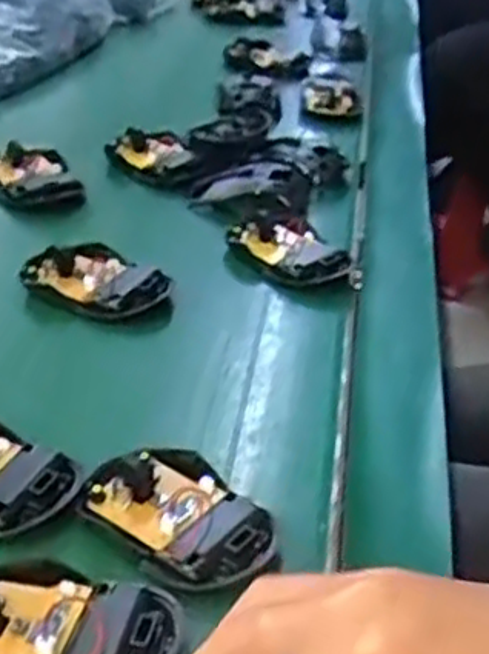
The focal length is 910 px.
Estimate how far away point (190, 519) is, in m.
0.403
